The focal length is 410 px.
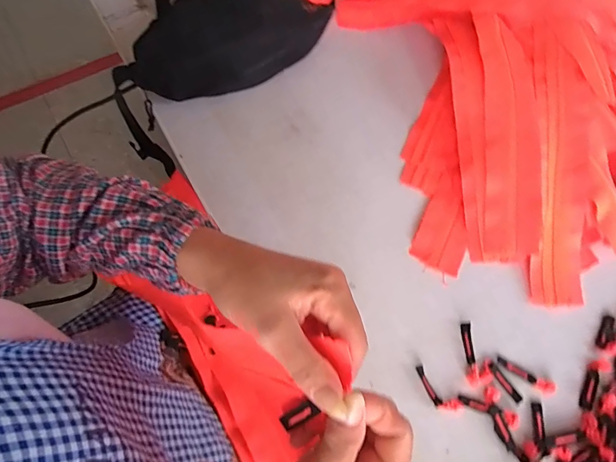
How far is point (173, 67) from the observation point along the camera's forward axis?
0.52 m

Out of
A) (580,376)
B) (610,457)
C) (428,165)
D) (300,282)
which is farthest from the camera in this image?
(428,165)

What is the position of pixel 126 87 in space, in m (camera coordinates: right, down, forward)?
(-0.226, -0.180, 0.507)

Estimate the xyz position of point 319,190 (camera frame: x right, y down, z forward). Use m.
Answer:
(0.015, -0.053, 0.537)

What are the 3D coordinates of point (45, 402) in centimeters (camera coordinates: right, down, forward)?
(-15.6, 10.2, 24.1)

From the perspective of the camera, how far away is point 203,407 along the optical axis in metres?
0.43

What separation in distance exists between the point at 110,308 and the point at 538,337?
0.50 metres

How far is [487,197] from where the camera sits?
50.3 centimetres

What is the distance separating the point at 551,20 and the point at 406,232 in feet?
1.11

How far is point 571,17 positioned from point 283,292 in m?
0.56

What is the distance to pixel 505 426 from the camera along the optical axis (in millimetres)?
426

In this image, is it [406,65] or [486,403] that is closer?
[486,403]

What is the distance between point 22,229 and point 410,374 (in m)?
0.40

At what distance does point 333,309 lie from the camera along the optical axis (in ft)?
0.81

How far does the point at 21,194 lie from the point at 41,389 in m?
0.15

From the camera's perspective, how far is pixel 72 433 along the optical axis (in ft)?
0.79

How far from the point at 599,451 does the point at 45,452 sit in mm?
492

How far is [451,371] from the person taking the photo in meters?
0.45

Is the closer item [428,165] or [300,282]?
[300,282]

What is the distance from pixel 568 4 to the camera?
1.744 ft

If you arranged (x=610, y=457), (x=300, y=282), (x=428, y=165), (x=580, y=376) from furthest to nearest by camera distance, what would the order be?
(x=428, y=165) > (x=580, y=376) > (x=610, y=457) > (x=300, y=282)

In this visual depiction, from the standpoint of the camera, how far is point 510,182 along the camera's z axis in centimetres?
49.6

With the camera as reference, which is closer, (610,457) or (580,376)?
(610,457)
